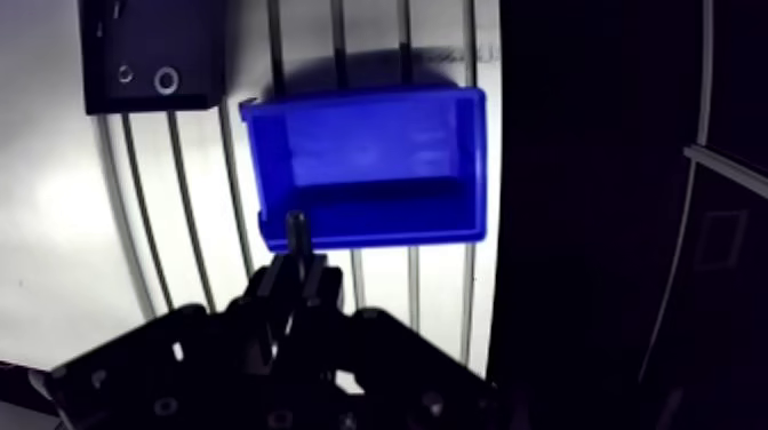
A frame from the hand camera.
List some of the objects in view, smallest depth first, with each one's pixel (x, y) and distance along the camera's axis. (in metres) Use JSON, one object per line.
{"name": "black plastic tray", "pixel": [138, 55], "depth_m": 0.309}
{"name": "metal ring", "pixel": [168, 71], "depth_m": 0.312}
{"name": "metal ring", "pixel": [125, 74], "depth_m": 0.316}
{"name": "blue plastic bin", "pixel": [390, 167], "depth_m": 0.350}

